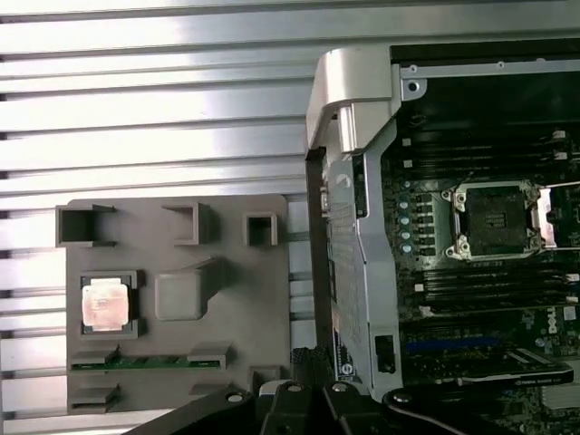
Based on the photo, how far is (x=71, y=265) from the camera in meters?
0.35

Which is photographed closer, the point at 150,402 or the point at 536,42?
the point at 536,42

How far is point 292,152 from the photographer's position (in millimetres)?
365

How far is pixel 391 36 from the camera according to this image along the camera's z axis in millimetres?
371

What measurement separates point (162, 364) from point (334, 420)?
27.7cm

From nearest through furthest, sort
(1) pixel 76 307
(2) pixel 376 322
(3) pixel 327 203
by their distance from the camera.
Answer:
(2) pixel 376 322 < (3) pixel 327 203 < (1) pixel 76 307

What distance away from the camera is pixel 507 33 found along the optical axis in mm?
374

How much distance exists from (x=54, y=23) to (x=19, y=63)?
0.182 ft

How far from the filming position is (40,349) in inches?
13.94

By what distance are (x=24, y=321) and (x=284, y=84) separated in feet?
1.16

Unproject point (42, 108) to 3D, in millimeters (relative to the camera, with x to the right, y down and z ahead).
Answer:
(-252, -117, 362)

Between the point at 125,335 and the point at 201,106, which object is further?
the point at 201,106

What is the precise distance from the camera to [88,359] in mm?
325

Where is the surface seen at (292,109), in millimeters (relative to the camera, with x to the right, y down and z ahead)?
(3, -116, 366)

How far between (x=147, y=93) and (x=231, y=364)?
0.28 meters

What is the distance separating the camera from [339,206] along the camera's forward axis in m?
0.26

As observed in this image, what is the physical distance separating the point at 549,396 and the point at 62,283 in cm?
48.7

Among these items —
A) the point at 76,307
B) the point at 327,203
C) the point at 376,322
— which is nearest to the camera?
the point at 376,322

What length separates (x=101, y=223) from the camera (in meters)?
0.35

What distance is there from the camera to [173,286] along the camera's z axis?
8.46 inches

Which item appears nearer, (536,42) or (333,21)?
(536,42)

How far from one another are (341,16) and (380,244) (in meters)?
0.28

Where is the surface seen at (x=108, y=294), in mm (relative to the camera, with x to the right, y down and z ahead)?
(-170, 67, 336)
